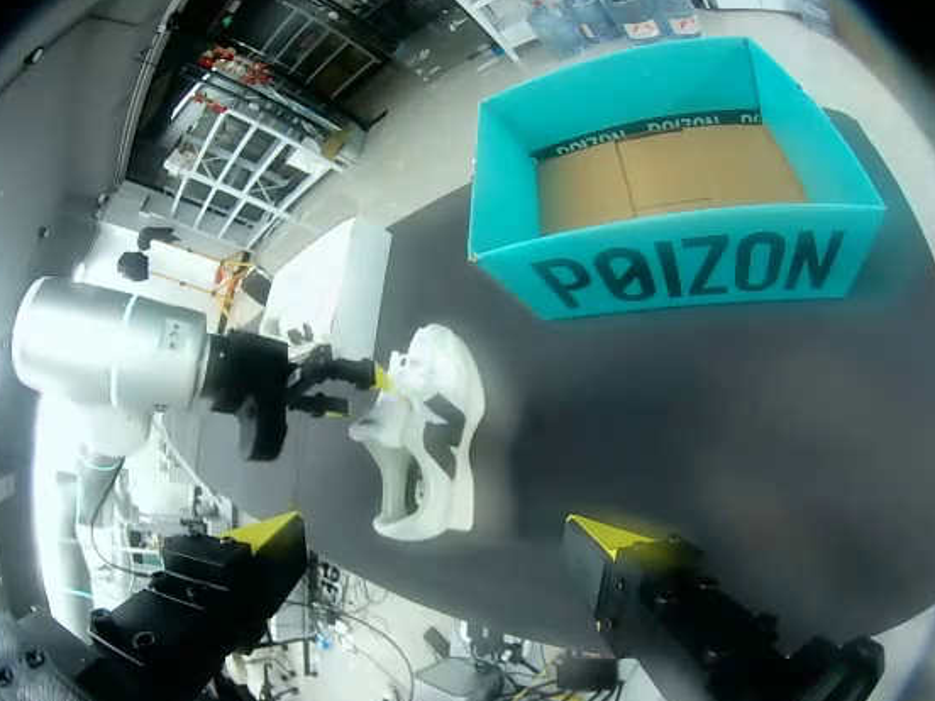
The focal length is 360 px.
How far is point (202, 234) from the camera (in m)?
3.79
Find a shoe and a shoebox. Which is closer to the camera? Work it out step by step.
Shoe: pixel (422, 422), depth ≈ 41.3 cm
Shoebox: pixel (663, 175), depth ≈ 33.9 cm
Depths: 33.9 < 41.3
Closer: shoebox
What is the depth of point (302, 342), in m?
0.77
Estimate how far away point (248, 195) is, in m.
3.27
